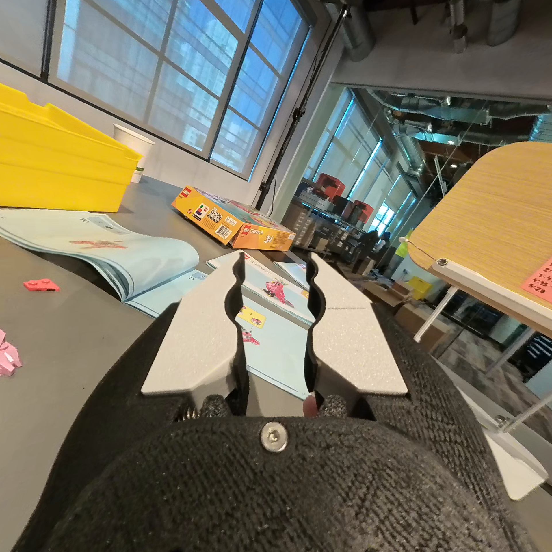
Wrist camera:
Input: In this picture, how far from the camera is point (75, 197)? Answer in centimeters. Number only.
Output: 31.5
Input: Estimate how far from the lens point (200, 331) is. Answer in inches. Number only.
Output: 3.2
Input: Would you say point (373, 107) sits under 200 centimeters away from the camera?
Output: no
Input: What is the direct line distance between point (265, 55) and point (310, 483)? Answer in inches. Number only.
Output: 155.7
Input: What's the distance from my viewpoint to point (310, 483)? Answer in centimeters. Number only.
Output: 4.4
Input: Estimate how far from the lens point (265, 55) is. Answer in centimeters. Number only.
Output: 287.1
